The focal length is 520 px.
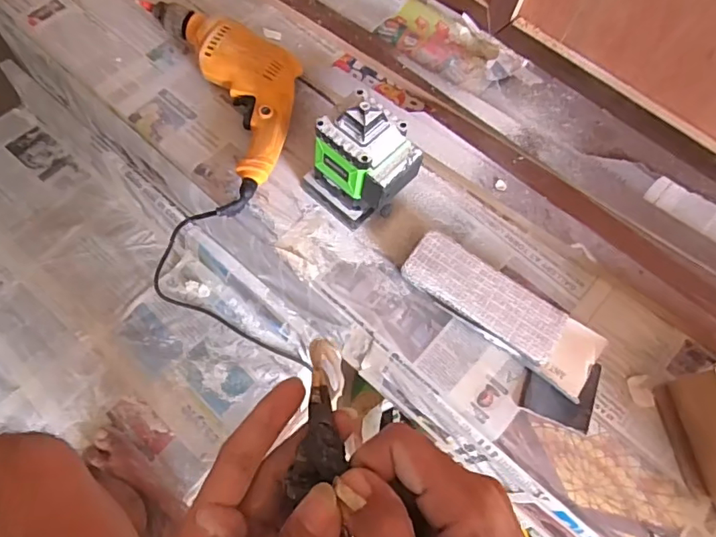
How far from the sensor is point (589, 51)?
74.2cm

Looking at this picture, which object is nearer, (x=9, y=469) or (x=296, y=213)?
(x=9, y=469)

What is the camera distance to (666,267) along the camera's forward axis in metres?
0.661

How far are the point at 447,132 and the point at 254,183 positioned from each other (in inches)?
10.60

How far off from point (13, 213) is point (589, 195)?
0.945 metres

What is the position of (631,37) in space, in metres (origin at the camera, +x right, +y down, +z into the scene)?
(0.358, -0.304, 0.692)

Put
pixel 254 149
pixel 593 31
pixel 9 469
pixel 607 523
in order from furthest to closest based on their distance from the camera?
1. pixel 593 31
2. pixel 254 149
3. pixel 607 523
4. pixel 9 469

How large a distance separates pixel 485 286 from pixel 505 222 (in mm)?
112

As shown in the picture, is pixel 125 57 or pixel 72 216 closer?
pixel 125 57

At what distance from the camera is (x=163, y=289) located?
0.868m

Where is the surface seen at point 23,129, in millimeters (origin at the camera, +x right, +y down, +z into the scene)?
(-647, -269, 975)

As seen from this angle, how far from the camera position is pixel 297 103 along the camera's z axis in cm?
72.0

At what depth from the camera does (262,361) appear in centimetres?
84.2

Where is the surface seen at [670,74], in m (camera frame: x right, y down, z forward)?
(0.404, -0.251, 0.685)

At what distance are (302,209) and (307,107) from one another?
0.529 ft

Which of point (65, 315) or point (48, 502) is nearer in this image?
point (48, 502)

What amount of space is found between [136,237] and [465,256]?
0.603 meters

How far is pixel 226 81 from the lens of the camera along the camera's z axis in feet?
2.241

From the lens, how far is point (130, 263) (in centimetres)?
89.9

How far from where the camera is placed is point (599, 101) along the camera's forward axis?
30.33 inches

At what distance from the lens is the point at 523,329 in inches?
23.31

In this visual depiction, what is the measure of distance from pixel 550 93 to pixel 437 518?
0.702m

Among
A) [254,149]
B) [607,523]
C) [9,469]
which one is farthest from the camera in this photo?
[254,149]
